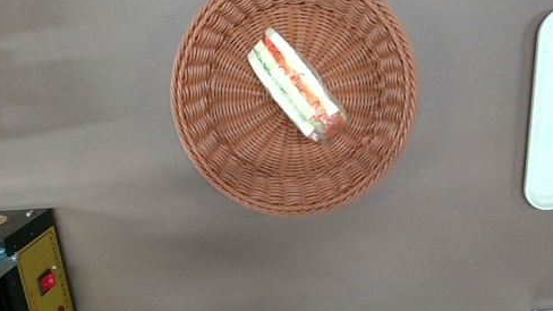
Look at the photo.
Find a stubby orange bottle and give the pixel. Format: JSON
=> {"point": null}
At which pixel can you see a sandwich, and how far away, in cm? Format: JSON
=> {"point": [296, 85], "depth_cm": 47.6}
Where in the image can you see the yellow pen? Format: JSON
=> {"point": null}
